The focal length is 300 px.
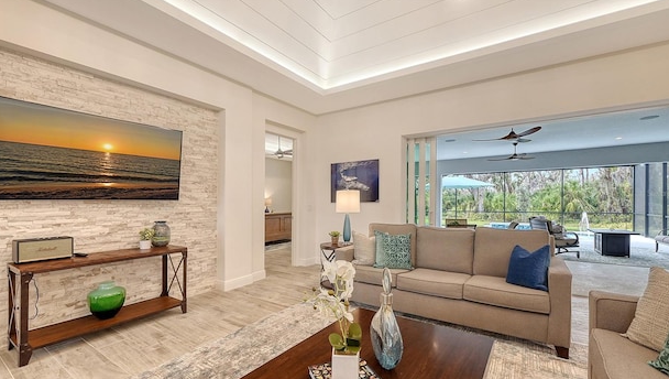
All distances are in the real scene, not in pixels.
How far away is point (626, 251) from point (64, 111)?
990cm

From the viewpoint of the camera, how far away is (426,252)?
3554mm

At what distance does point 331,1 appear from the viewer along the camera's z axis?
10.8 ft

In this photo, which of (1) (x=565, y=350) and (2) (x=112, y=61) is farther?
(2) (x=112, y=61)

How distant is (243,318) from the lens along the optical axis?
10.2ft

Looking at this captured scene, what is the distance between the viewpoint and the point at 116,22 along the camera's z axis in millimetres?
2843

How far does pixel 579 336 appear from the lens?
9.17 ft

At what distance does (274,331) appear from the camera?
2829 millimetres

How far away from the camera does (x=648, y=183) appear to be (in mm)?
8652

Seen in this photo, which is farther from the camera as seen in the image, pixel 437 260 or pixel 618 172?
pixel 618 172

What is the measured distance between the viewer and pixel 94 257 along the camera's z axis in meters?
2.70

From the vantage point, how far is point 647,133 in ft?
22.9

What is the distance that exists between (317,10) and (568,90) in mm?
3240

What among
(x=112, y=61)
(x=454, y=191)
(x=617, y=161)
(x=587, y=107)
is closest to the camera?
(x=112, y=61)

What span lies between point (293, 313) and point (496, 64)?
3.89 meters

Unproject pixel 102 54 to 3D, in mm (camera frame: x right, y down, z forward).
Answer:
(-2302, -1337, 2925)

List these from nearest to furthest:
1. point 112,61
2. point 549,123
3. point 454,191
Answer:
1. point 112,61
2. point 549,123
3. point 454,191

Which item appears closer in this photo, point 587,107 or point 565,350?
point 565,350

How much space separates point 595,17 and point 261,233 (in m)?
4.85

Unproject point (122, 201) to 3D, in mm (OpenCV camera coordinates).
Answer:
(-2325, 128, 3215)

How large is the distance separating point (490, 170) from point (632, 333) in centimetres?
928

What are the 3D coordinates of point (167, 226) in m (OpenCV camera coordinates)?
(-1.94, 0.43, 3.42)

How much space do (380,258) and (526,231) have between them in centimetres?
158
